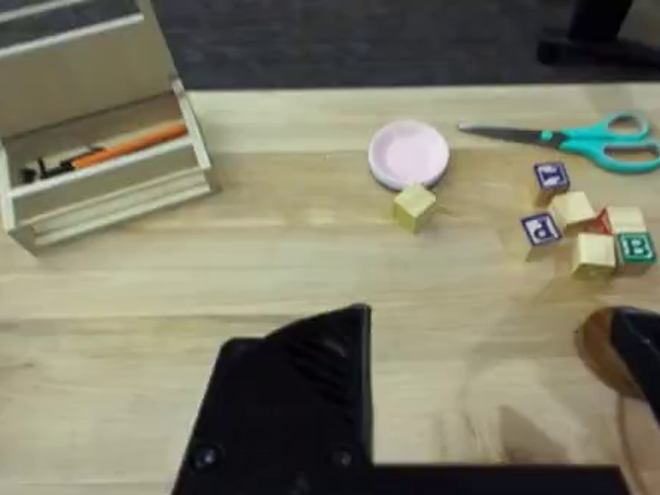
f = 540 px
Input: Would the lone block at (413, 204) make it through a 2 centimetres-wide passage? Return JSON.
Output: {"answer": false}
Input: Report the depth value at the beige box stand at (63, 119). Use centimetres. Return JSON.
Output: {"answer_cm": 53.6}
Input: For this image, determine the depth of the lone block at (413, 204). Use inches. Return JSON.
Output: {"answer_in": 19.7}
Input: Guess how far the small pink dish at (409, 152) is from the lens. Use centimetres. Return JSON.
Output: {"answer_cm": 55.9}
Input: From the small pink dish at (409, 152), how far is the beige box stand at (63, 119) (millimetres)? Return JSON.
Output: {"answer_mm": 346}
